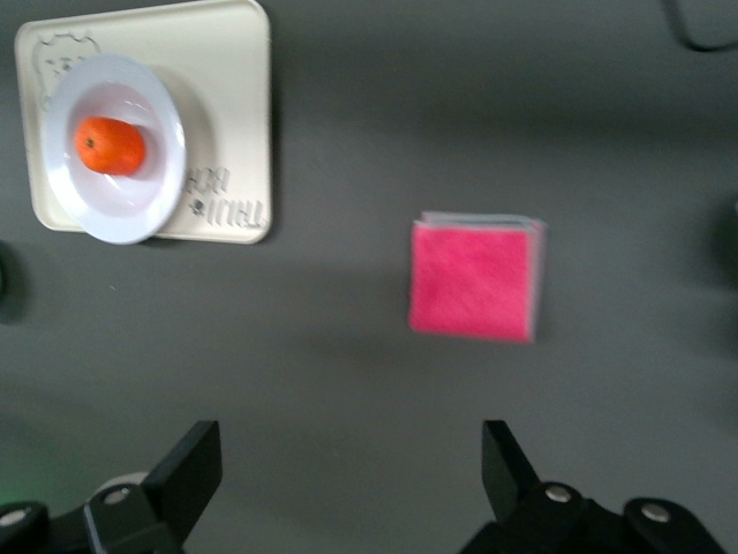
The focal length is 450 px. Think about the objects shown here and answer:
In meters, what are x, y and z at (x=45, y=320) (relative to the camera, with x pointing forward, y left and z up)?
(0.670, 0.496, -0.063)

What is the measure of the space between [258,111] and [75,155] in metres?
0.28

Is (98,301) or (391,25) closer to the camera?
(391,25)

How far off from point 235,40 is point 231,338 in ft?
1.15

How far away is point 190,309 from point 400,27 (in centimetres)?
41.5

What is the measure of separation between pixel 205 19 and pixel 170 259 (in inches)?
11.36

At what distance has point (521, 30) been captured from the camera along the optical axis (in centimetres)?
40.4

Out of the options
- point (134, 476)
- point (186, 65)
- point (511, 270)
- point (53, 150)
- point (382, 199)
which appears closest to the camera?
point (511, 270)

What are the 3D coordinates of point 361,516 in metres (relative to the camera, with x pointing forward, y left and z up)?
(0.543, 0.014, -0.291)

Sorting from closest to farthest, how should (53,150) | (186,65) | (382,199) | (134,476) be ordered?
1. (382,199)
2. (186,65)
3. (53,150)
4. (134,476)

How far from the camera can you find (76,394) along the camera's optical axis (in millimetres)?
673

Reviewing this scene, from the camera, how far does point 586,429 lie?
44.2 cm

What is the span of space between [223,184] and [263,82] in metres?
0.12

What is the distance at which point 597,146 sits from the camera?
39.9 cm

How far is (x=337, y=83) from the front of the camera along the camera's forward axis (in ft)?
1.53

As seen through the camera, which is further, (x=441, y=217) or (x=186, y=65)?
(x=186, y=65)

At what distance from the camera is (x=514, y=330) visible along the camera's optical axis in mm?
431

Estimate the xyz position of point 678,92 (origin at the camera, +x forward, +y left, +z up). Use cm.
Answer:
(37.4, -25.9, 15.7)

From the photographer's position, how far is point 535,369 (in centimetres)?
44.8

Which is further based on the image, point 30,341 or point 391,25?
point 30,341

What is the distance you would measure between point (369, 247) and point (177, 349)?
1.012ft

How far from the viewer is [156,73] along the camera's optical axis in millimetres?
538

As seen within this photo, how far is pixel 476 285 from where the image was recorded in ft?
1.43
